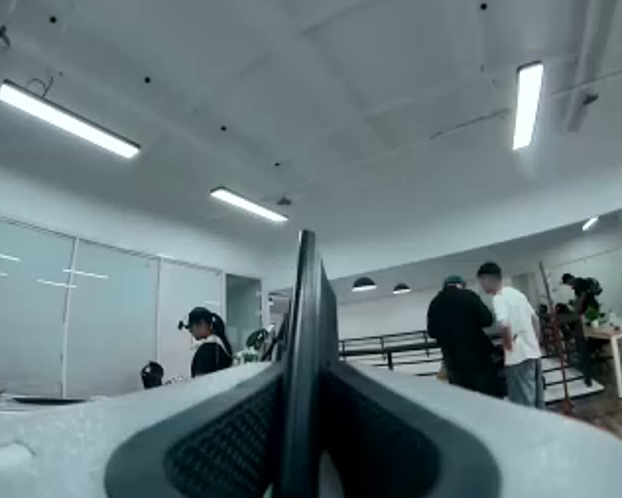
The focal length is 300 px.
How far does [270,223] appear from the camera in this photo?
546.3 centimetres

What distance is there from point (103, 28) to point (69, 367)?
308.9 cm

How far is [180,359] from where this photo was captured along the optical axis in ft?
11.330

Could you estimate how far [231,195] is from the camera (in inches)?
120.01

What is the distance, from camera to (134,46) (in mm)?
2041

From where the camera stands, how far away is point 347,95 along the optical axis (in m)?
2.905

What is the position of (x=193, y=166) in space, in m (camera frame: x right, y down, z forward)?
(-1.584, -1.090, 3.742)

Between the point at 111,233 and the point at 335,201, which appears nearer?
the point at 111,233

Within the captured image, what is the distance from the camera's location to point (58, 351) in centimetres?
229.3

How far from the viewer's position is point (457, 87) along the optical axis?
9.037ft

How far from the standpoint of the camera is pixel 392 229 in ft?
14.137

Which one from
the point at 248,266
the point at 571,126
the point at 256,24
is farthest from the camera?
the point at 248,266

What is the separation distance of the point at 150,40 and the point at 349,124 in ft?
7.642

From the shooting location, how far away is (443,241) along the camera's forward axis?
3.896m

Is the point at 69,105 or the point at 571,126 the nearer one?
the point at 69,105

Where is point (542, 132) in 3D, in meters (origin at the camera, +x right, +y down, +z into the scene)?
(3.211, -1.524, 3.291)

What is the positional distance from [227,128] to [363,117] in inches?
64.17

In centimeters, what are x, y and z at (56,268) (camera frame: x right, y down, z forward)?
(-249.5, 25.7, 241.9)

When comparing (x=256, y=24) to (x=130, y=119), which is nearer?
(x=256, y=24)

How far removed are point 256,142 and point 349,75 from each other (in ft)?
4.934

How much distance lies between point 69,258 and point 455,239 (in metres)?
4.583

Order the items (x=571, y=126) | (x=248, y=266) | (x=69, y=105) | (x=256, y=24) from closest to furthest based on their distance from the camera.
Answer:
(x=256, y=24) < (x=69, y=105) < (x=571, y=126) < (x=248, y=266)

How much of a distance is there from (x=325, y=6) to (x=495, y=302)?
2.794 meters
